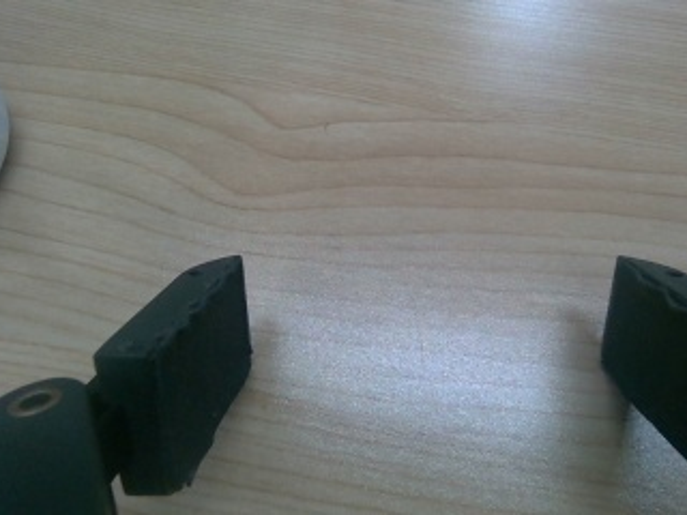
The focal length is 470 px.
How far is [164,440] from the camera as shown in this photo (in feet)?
0.216

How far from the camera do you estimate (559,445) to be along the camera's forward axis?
3.65 inches

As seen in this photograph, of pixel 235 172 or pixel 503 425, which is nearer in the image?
pixel 503 425

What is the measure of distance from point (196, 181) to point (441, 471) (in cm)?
9.6

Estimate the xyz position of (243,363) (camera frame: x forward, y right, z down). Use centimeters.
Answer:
(10.2, -2.1, 2.3)

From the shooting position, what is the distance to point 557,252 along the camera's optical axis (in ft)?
0.373

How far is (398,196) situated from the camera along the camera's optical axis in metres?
0.125

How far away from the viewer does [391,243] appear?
11.9 centimetres

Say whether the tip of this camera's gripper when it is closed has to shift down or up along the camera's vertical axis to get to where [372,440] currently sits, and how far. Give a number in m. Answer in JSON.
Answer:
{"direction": "down", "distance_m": 0.032}

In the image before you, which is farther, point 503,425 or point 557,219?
point 557,219

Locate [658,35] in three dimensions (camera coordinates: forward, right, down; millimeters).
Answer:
(146, 105, -74)

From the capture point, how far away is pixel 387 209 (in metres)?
0.124

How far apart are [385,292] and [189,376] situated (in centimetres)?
5.4

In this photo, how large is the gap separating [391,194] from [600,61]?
85 millimetres

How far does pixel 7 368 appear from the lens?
11.1 cm

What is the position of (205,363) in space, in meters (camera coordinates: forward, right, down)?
(0.076, -0.022, 0.017)

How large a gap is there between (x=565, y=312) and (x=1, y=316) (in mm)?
134

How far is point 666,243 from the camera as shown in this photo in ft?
0.369

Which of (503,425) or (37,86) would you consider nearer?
(503,425)

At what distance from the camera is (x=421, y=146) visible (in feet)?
0.434

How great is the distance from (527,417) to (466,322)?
0.079ft

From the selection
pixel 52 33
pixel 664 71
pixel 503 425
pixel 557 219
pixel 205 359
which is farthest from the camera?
pixel 52 33

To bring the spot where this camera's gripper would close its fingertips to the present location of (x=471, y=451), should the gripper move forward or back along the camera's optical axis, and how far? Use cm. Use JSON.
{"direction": "back", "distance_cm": 1.7}

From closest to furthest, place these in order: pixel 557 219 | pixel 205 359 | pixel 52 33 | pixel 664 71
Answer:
1. pixel 205 359
2. pixel 557 219
3. pixel 664 71
4. pixel 52 33

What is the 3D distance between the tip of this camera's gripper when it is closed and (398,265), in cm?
0.8

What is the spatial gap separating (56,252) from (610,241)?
0.141 meters

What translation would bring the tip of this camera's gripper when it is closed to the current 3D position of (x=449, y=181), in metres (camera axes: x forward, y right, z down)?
(0.015, 0.010, -0.027)
